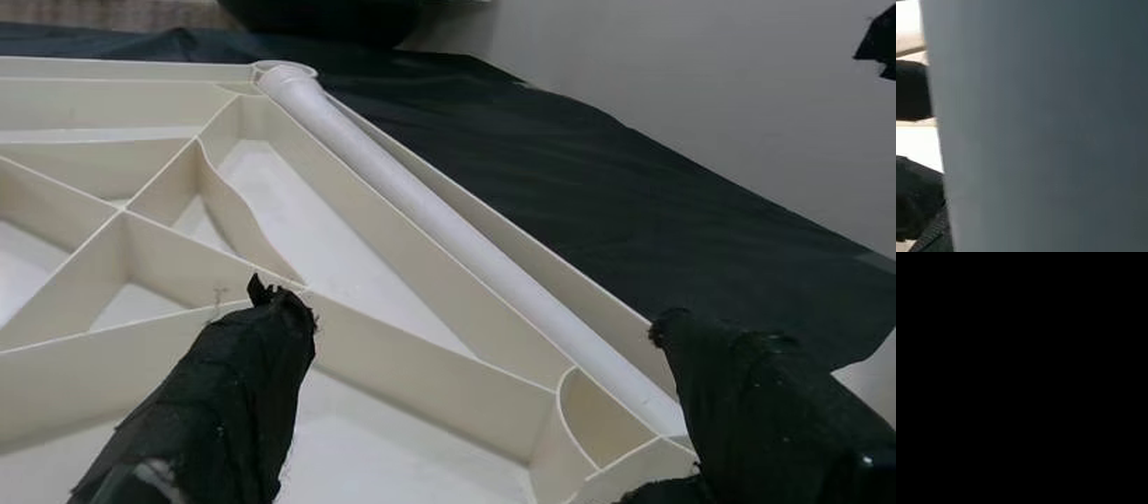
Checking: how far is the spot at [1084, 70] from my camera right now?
43mm from the camera.
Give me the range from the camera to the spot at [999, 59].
Close to 47mm.
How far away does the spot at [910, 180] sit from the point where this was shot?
Around 131mm.
